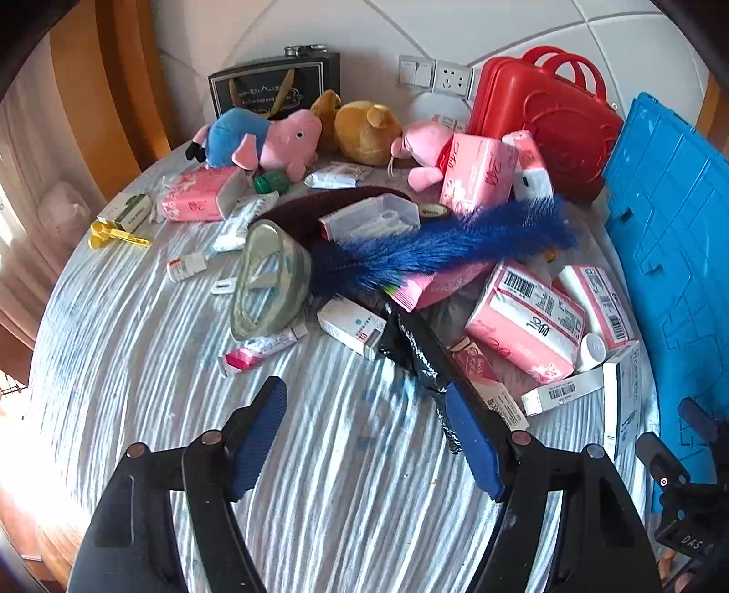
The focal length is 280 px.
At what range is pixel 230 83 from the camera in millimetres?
392

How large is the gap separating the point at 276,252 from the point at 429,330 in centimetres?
15.1

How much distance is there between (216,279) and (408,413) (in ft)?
0.823

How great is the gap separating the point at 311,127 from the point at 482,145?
0.818 feet

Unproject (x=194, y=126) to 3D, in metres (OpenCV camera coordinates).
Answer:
(-0.485, -0.523, 0.574)

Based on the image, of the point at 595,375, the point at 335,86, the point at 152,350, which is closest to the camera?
the point at 595,375

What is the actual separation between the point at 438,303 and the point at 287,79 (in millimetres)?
497

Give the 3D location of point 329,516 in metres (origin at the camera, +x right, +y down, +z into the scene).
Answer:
(-0.026, 0.164, 0.175)

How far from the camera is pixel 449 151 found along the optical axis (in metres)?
0.328

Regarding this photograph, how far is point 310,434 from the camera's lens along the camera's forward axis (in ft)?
0.694

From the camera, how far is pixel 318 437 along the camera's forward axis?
8.29 inches

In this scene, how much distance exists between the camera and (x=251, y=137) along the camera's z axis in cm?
32.1

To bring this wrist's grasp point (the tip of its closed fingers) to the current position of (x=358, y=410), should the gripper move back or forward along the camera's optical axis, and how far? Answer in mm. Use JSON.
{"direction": "forward", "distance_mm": 93}

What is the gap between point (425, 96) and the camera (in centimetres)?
48.3

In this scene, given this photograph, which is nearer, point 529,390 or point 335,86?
point 529,390

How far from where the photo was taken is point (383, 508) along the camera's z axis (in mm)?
180

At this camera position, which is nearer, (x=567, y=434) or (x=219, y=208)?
(x=567, y=434)

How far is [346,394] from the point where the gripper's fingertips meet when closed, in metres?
0.108

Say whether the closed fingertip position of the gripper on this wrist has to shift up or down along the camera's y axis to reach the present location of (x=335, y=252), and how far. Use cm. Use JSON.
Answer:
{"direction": "up", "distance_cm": 8.7}

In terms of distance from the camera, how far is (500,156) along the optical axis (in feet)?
0.779

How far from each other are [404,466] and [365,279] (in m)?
0.169

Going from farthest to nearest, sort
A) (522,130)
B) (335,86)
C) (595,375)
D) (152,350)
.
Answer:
1. (335,86)
2. (522,130)
3. (152,350)
4. (595,375)

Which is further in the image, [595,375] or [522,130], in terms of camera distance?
[522,130]

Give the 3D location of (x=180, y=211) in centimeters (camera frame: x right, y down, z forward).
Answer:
(-26.6, -14.0, 32.9)

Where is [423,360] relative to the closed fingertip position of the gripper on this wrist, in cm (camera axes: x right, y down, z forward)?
(5.1, 0.9, 9.6)

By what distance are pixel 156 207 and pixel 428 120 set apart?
0.459 meters

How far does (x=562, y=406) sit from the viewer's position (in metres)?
0.218
